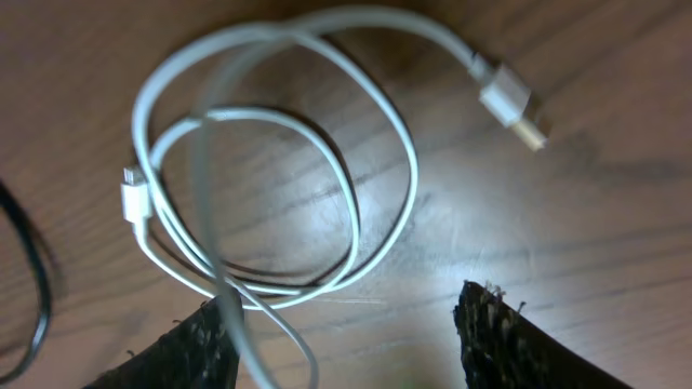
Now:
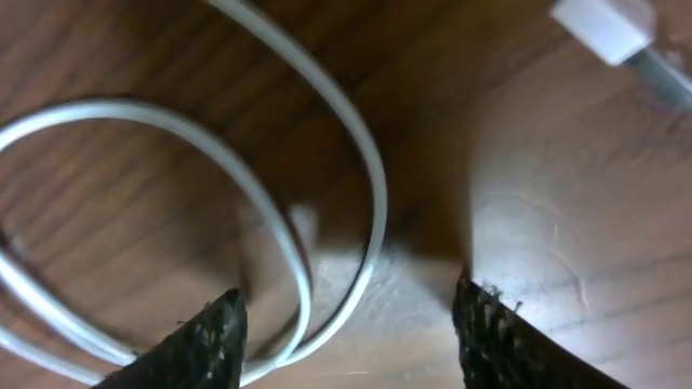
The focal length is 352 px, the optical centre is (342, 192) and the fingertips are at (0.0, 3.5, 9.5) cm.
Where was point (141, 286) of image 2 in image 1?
[244, 228]
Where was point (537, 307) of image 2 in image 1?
[502, 267]
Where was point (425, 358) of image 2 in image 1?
[424, 296]
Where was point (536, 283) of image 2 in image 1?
[503, 252]
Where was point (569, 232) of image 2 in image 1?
[525, 221]
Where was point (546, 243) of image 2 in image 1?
[512, 225]
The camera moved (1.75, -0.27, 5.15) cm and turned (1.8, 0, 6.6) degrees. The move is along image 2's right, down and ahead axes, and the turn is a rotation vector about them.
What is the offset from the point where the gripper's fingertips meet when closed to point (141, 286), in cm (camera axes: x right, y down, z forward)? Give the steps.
Same point in image 1: (244, 228)
Lens distortion: small
Without the rotation = (244, 228) rotated by (-1.8, 0, -6.6) degrees = (249, 250)
Disparity in x = 249 - 141 = 108 px
Pixels from centre = 249 - 342 = -93 px
Depth = (focal length · move right - pixels from centre · move ahead) / disparity = (352 · 1.75 - (-93) · 5.15) / 108 = (616 - (-478.95)) / 108 = 1094.95 / 108 = 10.1 cm
Right of the camera = (x - centre x) · depth / focal length = (141 - 342) · 10.1 / 352 = -5.8 cm
Down from the camera = (y - centre y) · depth / focal length = (286 - 192) · 10.1 / 352 = 2.7 cm
Offset = (right, down, depth) - fingertips = (-5.8, 2.7, 10.1) - (0.0, 3.5, 9.5) = (-5.8, -0.8, 0.6) cm
Between the fingers? no
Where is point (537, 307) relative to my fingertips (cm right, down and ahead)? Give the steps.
Same point in image 1: (502, 267)
Lens distortion: small
Without the rotation = (502, 267) rotated by (-1.8, 0, -6.6) degrees = (511, 260)
Disparity in y = 260 - 307 = -47 px
Pixels from centre = 260 - 192 = 68 px
Depth = (focal length · move down - pixels from centre · move ahead) / disparity = (352 · (-0.27) - 68 · 5.15) / (-47) = (-95.04 - 350.2) / (-47) = -445.24 / (-47) = 9.5 cm
Right of the camera = (x - centre x) · depth / focal length = (537 - 342) · 9.5 / 352 = 5.3 cm
Down from the camera = (y - centre y) · depth / focal length = (307 - 192) · 9.5 / 352 = 3.1 cm
Offset = (right, down, depth) - fingertips = (5.3, 3.1, 9.5) - (0.0, 3.5, 9.5) = (5.3, -0.4, 0.0) cm
Between the fingers? no
